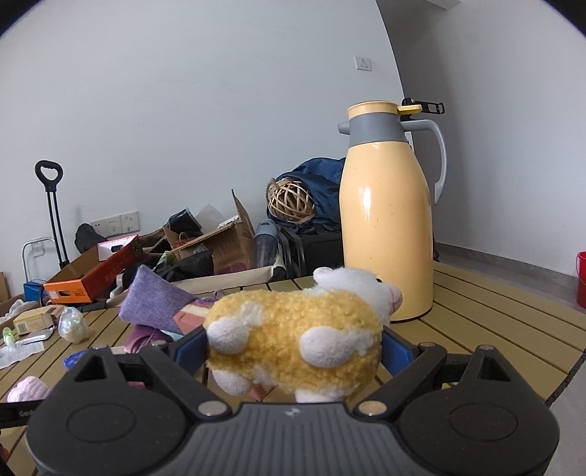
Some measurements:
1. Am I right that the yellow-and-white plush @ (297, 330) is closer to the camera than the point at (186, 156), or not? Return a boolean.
True
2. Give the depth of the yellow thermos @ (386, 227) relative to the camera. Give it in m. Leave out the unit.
0.339
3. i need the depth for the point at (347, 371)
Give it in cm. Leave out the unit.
10.5
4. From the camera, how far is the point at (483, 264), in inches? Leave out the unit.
78.3
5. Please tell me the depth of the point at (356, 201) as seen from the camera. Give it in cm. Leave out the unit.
35.6
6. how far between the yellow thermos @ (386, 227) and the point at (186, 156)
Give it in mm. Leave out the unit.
1011
